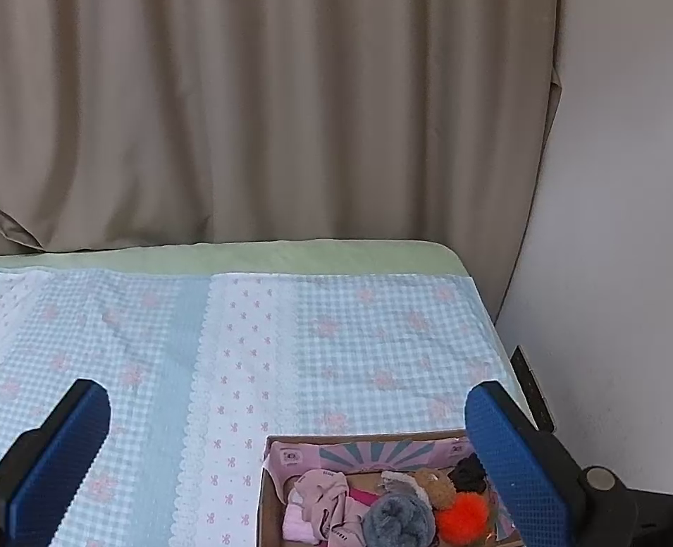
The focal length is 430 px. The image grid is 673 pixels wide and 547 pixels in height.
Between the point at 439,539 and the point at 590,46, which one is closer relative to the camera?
the point at 439,539

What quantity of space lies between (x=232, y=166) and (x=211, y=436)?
1.857 ft

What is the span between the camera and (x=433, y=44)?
784 millimetres

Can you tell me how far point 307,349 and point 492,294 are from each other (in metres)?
0.570

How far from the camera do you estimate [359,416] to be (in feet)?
2.090

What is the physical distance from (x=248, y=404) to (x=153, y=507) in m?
0.220

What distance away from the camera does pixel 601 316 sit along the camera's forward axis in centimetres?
68.5

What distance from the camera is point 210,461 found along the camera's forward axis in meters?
0.566

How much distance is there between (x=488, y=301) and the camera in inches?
42.76

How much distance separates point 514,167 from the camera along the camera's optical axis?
86.6 cm

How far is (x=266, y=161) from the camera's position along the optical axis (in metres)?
0.925

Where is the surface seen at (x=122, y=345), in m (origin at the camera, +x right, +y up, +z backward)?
(-0.385, -0.133, -0.717)

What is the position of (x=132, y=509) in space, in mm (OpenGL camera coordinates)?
(-269, -329, -487)

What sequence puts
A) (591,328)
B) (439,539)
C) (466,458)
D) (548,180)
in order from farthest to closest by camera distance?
1. (548,180)
2. (591,328)
3. (466,458)
4. (439,539)

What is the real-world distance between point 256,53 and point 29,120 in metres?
0.504

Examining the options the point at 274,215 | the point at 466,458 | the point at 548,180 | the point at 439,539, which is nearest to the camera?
the point at 439,539

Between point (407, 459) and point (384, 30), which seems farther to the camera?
point (384, 30)

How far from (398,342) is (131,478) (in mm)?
493

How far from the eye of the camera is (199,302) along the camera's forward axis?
81.6 centimetres

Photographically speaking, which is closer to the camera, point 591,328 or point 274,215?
point 591,328

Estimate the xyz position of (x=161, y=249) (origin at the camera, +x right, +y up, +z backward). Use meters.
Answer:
(-0.403, 0.054, -0.951)

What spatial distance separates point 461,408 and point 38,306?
0.854 metres

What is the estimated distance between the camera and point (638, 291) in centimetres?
58.2
